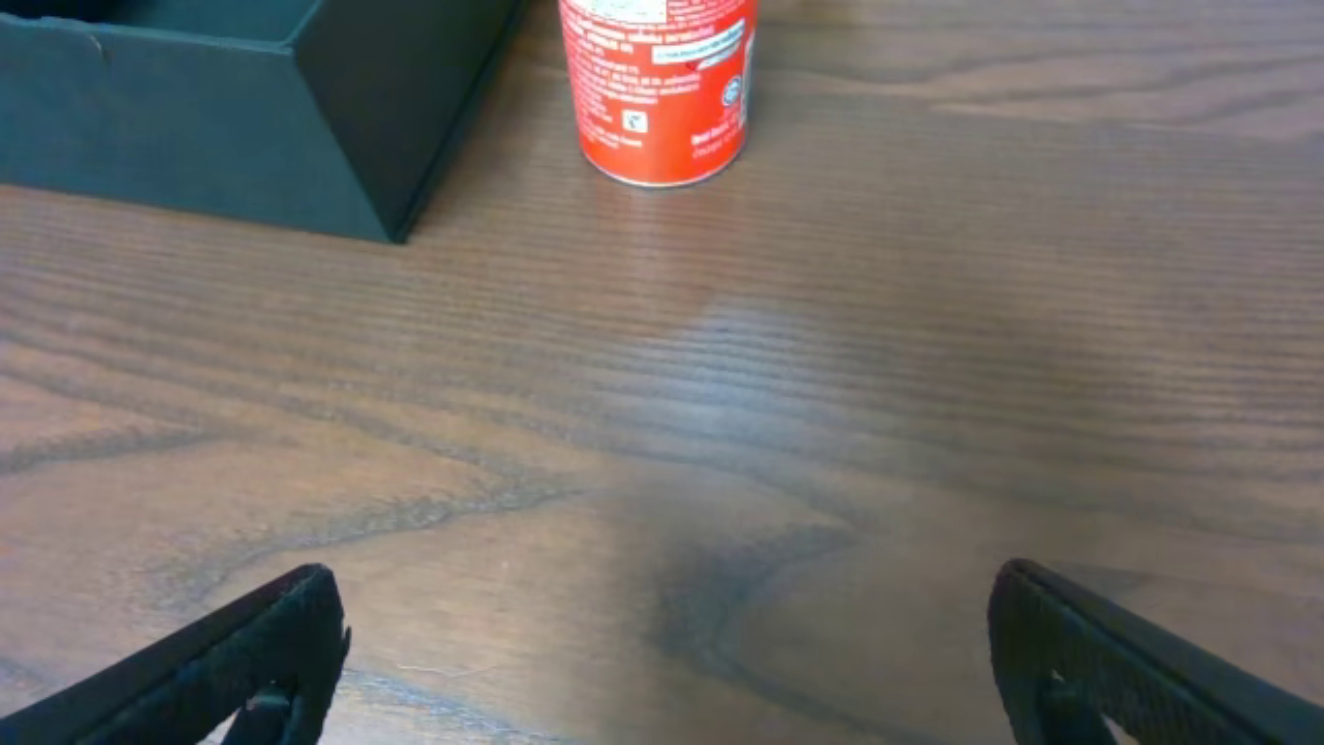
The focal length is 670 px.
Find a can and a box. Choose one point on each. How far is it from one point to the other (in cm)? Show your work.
Can: at (658, 52), depth: about 20.3 cm
Box: at (274, 112), depth: about 19.2 cm
Gap in the image plane: about 11.3 cm
Depth gap = 20.3 - 19.2 = 1.1 cm
Straight-line distance = sqrt(gap in the image plane^2 + depth gap^2) = sqrt(11.3^2 + 1.1^2) = 11.4 cm
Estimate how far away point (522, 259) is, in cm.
23.6
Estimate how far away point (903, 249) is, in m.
0.235
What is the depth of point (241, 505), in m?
0.193
